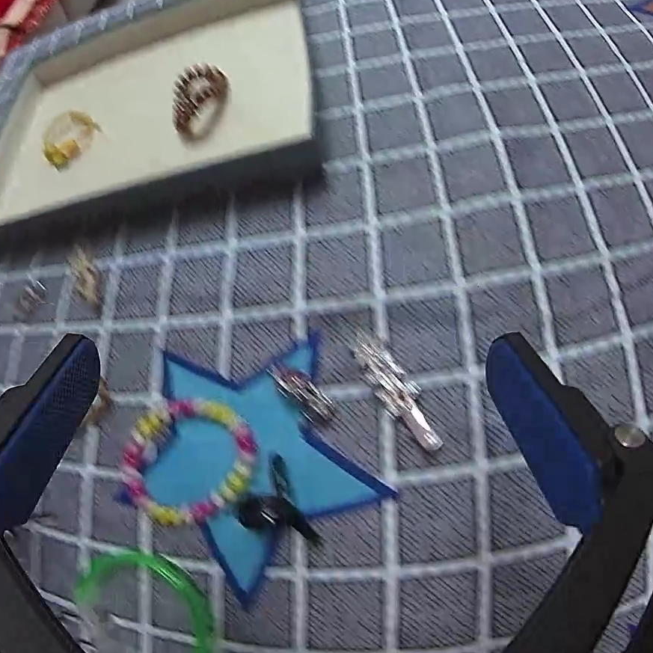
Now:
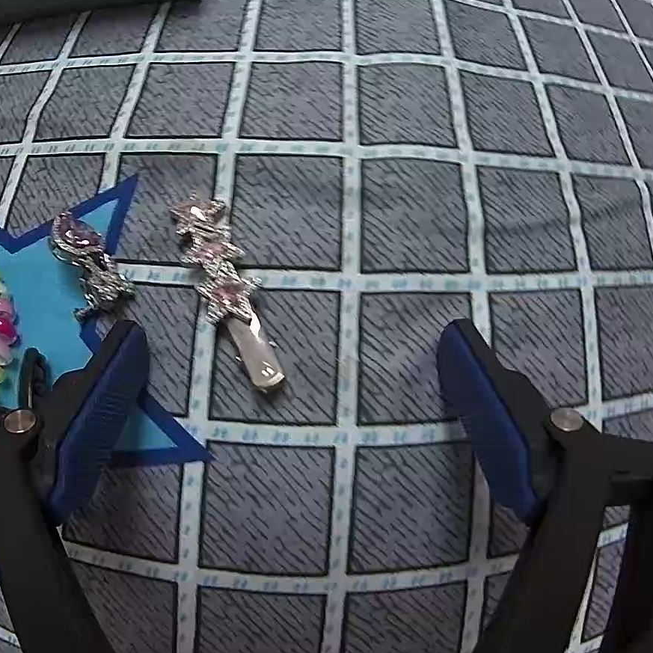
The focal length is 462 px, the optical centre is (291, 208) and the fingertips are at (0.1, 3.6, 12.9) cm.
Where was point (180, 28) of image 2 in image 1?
[317, 205]
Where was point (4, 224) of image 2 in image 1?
[228, 374]
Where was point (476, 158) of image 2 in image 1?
[542, 270]
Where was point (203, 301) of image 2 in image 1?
[382, 403]
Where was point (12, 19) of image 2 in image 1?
[167, 202]
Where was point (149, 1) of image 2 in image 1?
[283, 181]
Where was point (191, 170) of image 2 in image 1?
[355, 317]
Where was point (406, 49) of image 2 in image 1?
[482, 192]
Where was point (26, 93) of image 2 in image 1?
[211, 273]
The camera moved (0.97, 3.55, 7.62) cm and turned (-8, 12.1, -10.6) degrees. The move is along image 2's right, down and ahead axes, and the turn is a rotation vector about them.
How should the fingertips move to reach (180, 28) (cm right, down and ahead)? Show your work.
In image 1: (317, 205)
Lens distortion: too large to triangulate
Depth ≈ 17.7 cm
Right of the camera ≈ -4.6 cm
Down from the camera ≈ -7.5 cm
From the fingertips = (right, down, depth) − fingertips = (-4.6, -7.5, 17.7) − (0.1, 3.6, 12.9) = (-4.7, -11.1, 4.8) cm
Would closing now pinch that exact spot? no
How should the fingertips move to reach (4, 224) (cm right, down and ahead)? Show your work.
In image 1: (228, 374)
Lens distortion: too large to triangulate
Depth ≈ 13.8 cm
Right of the camera ≈ -9.9 cm
Down from the camera ≈ 0.5 cm
From the fingertips = (right, down, depth) − fingertips = (-9.9, 0.5, 13.8) − (0.1, 3.6, 12.9) = (-10.0, -3.1, 0.9) cm
Would closing now pinch that exact spot? no
